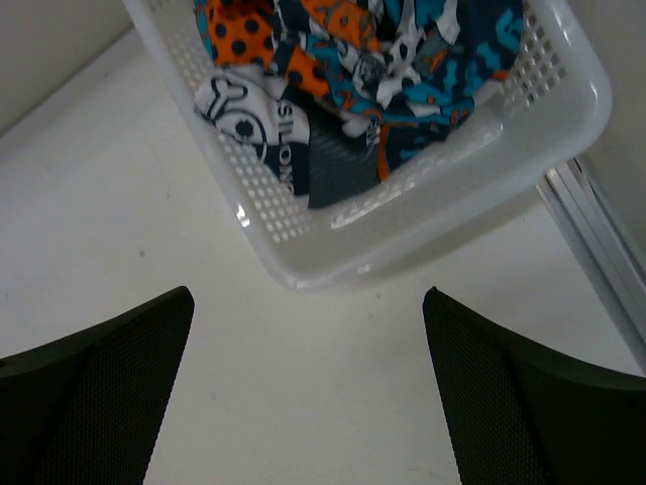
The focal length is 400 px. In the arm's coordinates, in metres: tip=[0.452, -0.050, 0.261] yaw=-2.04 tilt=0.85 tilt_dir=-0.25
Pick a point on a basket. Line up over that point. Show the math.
Basket: pixel (548, 113)
Where the gripper would land: (361, 259)
Offset right in the picture ~ 0.131 m
Offset up in the picture ~ 0.107 m
Picture right, in the arm's axes = (cos(yaw), sin(yaw)) = (cos(-2.04), sin(-2.04)) = (-0.452, -0.892)
Picture up, in the arm's axes = (-sin(yaw), cos(yaw)) = (0.892, -0.452)
Move = offset right * picture right + offset up * picture up = 0.131 * (-0.452, -0.892) + 0.107 * (0.892, -0.452) = (0.036, -0.165) m
Target = tip + move = (0.452, -0.050) + (0.036, -0.165) = (0.488, -0.215) m
Length of the move = sqrt(0.036**2 + (-0.165)**2) = 0.169 m
Lined up before the move (within 0.02 m)? 0.169 >= 0.02, so no
